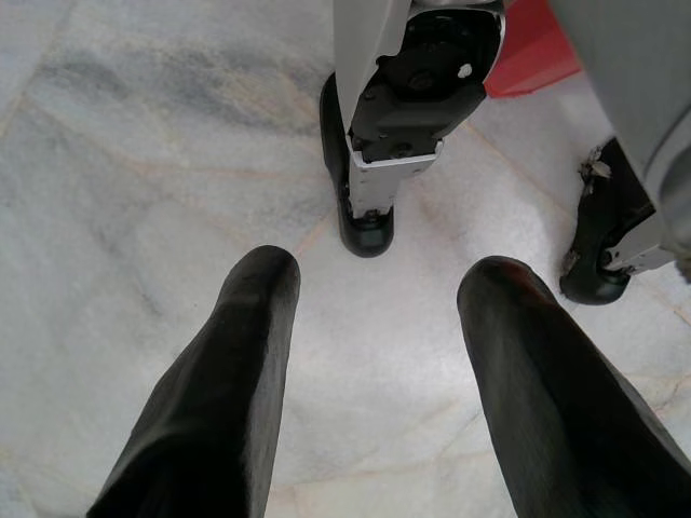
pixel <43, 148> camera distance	0.483 meters
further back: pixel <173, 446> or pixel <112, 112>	pixel <112, 112>
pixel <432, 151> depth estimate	0.285 meters
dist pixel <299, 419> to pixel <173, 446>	0.518 meters
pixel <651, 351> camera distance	0.583 meters
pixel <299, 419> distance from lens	0.564 meters
